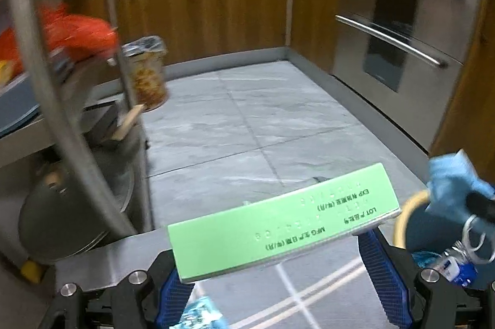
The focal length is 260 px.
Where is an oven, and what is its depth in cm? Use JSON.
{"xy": [402, 24], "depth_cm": 67.1}
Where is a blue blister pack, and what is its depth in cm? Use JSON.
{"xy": [196, 328], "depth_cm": 26.6}
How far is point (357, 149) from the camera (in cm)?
91.8
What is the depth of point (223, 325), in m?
0.274
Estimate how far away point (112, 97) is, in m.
1.170
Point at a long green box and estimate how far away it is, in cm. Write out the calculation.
Position in the image: (282, 223)
Opposite edges: (276, 196), (294, 255)
Apparent size = √((294 − 276)² + (255 − 196)²) = 62 px
Actual size ≈ 1.9 cm
Depth = focal length × actual size / apparent size = 260 × 1.9 / 62 = 8.0 cm
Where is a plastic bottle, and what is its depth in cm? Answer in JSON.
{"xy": [455, 263], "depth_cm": 41.8}
